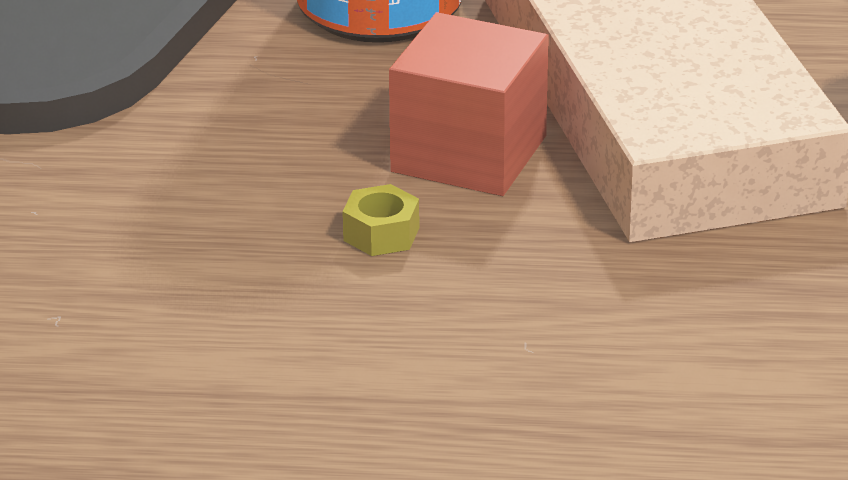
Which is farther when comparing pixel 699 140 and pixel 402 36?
pixel 402 36

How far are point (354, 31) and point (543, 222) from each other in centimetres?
11.4

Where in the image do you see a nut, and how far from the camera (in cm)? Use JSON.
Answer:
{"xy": [381, 220], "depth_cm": 76.5}

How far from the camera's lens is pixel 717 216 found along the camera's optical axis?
775mm

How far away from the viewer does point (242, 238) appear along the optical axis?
77.6cm

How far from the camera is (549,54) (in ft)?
2.698

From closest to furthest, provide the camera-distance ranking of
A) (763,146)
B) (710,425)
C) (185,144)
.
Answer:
(710,425) → (763,146) → (185,144)

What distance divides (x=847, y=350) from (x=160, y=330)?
183 mm

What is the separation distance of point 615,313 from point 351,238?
79 mm

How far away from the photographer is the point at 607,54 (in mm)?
806

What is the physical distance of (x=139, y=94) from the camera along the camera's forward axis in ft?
2.747

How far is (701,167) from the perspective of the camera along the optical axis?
76.4 centimetres

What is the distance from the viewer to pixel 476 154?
78.8cm

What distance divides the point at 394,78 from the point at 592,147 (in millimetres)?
61

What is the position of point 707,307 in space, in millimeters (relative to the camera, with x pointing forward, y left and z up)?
(747, -77, -18)

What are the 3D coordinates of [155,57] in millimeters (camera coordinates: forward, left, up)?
(840, 82, 56)

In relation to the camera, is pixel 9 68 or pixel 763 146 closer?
pixel 763 146

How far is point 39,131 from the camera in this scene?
82.3 centimetres
